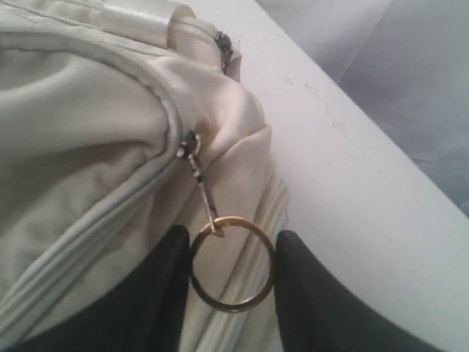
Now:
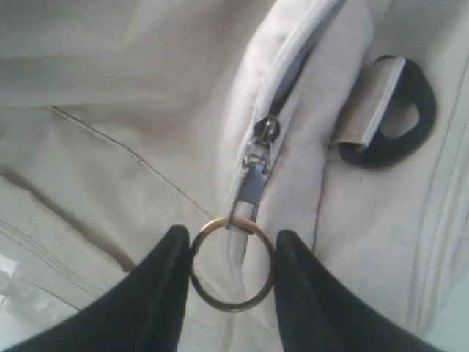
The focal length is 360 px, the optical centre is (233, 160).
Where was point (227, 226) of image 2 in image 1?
moved
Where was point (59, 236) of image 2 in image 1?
out of view
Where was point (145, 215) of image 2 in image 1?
out of view
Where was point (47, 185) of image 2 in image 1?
out of view
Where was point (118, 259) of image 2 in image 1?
out of view
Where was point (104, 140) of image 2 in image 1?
out of view
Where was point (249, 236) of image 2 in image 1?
moved
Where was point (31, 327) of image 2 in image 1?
out of view
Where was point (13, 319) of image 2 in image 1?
out of view
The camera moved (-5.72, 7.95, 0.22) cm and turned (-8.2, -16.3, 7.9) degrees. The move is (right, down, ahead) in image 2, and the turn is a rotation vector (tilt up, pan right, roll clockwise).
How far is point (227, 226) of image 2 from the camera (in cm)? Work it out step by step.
Same point in image 1: it moved, so can't triangulate
Estimated depth ≈ 11.4 cm
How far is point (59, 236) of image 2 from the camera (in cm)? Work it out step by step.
Same point in image 1: out of view, so can't triangulate
Estimated depth ≈ 28.9 cm
